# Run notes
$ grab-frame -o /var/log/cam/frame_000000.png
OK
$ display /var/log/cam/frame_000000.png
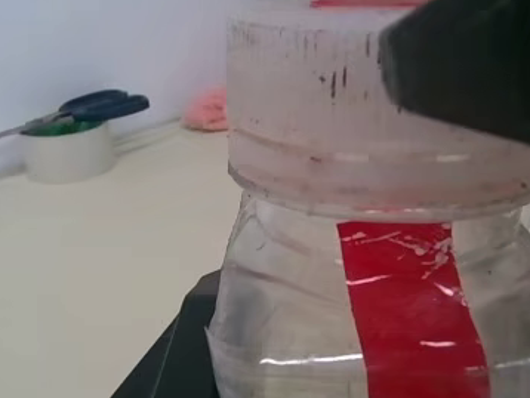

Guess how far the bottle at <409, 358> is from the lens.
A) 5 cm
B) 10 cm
A
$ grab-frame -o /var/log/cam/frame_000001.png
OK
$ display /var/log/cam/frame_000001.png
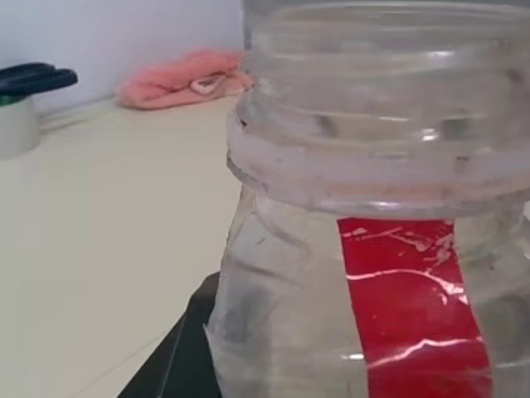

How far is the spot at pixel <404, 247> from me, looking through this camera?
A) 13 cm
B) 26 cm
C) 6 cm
C
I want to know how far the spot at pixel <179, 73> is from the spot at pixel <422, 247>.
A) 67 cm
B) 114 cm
A
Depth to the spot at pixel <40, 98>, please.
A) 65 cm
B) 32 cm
A
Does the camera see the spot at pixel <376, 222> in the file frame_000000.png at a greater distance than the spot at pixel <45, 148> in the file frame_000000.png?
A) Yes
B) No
B
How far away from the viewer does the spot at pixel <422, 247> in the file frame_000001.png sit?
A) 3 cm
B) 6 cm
B
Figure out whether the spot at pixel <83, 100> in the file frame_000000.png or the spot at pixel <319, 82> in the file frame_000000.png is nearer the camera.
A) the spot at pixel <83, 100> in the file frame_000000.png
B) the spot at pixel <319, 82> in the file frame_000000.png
B
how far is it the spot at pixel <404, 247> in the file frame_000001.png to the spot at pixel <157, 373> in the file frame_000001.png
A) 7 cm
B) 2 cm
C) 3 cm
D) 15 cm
C
